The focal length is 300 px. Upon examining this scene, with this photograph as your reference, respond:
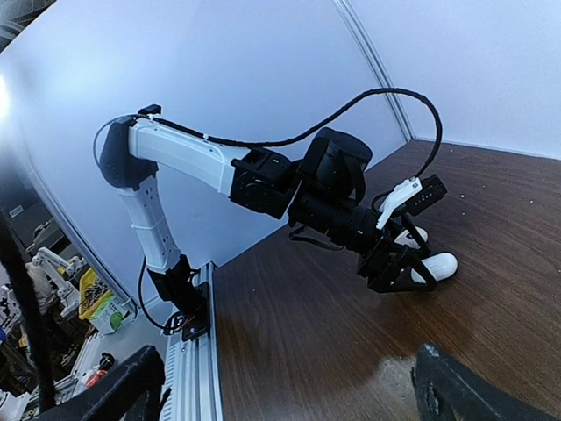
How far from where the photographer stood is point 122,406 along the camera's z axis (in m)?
0.064

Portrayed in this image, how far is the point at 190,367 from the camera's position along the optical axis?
47.0 cm

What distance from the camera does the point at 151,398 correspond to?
0.081 m

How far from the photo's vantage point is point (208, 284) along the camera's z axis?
0.712 m

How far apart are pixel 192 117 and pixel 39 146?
18.04 inches

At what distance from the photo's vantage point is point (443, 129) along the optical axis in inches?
27.51

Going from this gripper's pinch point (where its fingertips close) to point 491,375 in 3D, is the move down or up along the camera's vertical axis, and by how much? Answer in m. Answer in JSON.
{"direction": "down", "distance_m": 0.113}

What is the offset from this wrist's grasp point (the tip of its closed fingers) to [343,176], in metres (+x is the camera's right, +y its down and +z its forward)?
(0.064, -0.090, 0.238)

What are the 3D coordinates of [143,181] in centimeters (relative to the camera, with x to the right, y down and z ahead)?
(-24.1, -4.7, 46.7)

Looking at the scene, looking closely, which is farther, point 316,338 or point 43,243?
point 43,243

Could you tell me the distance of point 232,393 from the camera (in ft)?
1.238

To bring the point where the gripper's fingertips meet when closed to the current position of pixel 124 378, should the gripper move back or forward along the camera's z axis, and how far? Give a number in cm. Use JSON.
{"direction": "back", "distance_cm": 2.4}

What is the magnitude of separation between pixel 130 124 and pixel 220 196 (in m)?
0.420

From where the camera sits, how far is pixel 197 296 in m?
0.630

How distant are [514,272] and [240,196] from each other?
36.8 centimetres

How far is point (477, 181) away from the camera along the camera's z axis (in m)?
0.488

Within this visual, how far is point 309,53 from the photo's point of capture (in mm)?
757

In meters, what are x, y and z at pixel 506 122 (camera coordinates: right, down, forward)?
(0.463, -0.181, 0.486)

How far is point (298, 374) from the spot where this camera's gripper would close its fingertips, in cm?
31.6

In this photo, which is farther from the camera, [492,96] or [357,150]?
[492,96]

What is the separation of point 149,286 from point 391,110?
36.03 inches

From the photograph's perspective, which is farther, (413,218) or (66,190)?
(66,190)

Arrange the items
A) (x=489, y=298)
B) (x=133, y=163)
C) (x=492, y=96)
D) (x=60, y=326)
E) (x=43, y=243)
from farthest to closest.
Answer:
1. (x=60, y=326)
2. (x=43, y=243)
3. (x=492, y=96)
4. (x=133, y=163)
5. (x=489, y=298)

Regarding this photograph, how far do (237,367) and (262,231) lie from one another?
0.450 metres

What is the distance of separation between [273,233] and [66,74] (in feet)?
2.397

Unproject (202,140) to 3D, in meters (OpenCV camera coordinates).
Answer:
(-0.109, -0.089, 0.375)

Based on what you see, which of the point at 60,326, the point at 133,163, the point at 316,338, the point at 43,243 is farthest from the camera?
the point at 60,326
